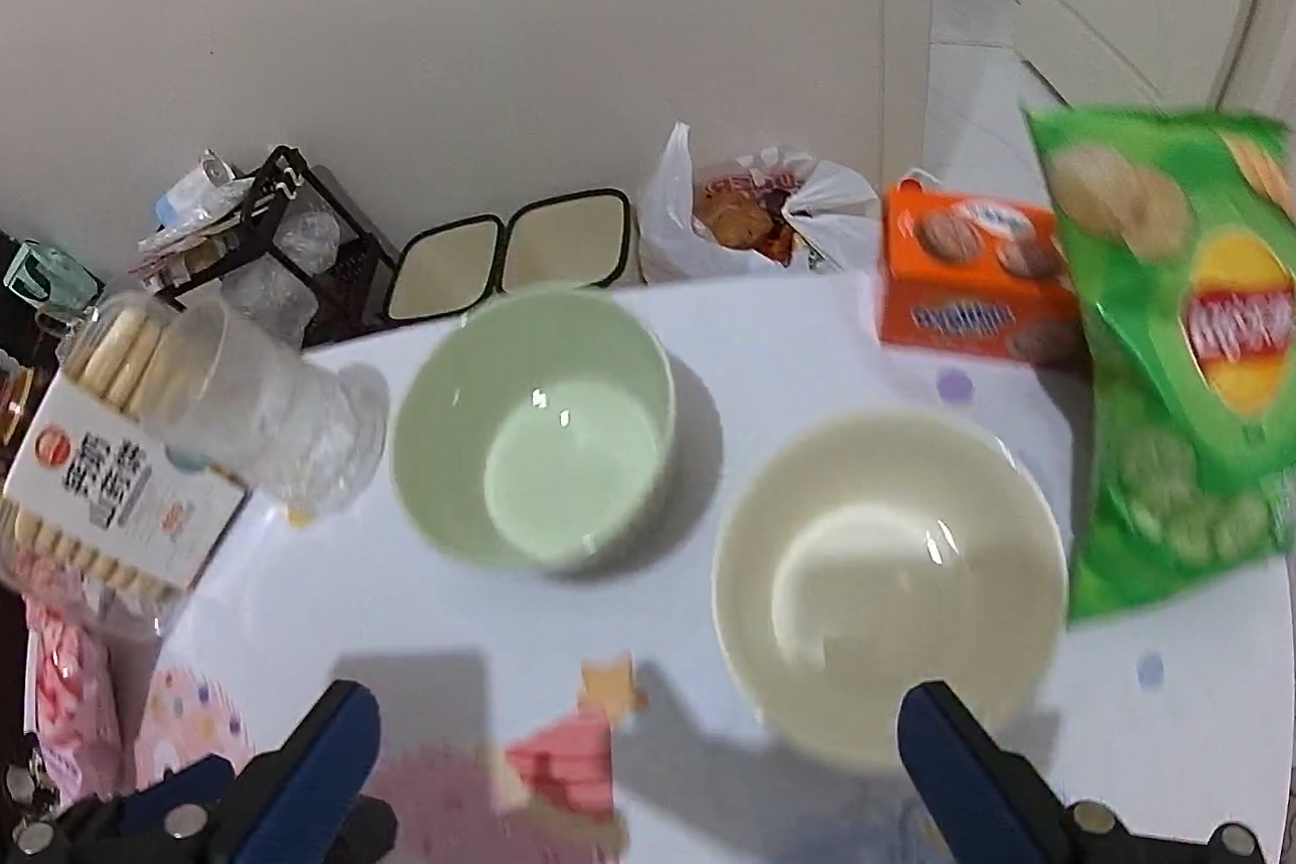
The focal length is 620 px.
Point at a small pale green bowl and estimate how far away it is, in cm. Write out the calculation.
Location: (530, 448)
Opposite edges: (523, 567), (543, 288)
Size in the image = sqrt((543 - 523)^2 + (567 - 288)^2) = 280 px
Real size: about 12.0 cm
Distance from the camera = focal length * real size / size in the image = 620 * 12.0 / 280 = 26.6 cm
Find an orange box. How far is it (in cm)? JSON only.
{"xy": [977, 280], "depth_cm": 19.1}
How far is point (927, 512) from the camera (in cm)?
22.2
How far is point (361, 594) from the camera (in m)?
0.29
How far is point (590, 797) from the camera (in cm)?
23.2
